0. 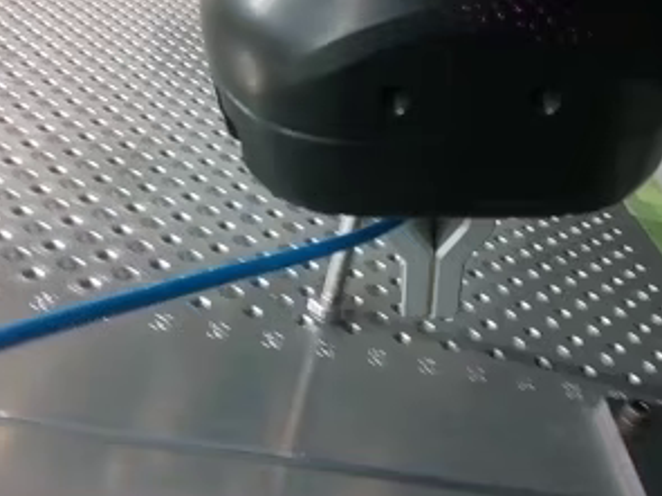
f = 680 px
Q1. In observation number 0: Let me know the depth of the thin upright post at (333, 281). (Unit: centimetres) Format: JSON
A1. {"result_cm": 26.3}

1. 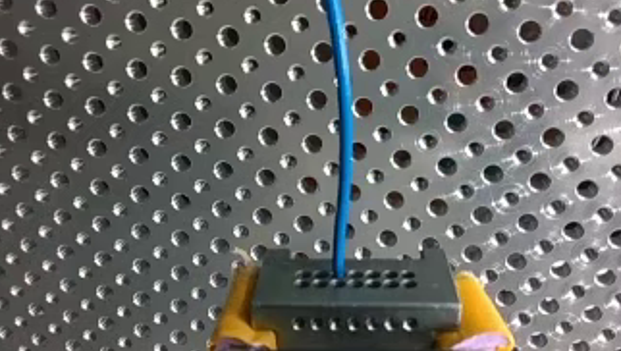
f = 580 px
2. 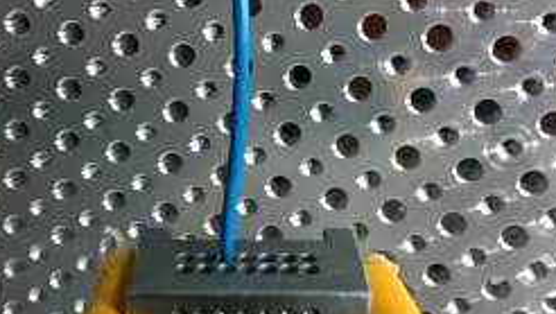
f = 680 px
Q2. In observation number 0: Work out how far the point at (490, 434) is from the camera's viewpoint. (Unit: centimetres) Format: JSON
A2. {"result_cm": 23.3}

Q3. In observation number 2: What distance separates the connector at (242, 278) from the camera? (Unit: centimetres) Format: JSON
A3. {"result_cm": 11.5}

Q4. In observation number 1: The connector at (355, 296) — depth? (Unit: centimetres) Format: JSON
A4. {"result_cm": 11.6}

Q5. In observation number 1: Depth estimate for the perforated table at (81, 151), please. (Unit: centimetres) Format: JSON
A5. {"result_cm": 28.2}

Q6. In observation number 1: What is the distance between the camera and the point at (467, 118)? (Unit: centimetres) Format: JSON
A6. {"result_cm": 24.3}

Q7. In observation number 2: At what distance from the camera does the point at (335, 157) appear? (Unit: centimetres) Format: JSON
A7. {"result_cm": 23.3}

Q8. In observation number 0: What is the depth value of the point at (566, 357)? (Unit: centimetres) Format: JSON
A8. {"result_cm": 27.9}

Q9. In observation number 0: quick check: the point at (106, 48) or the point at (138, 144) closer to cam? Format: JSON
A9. {"result": "point at (138, 144)"}

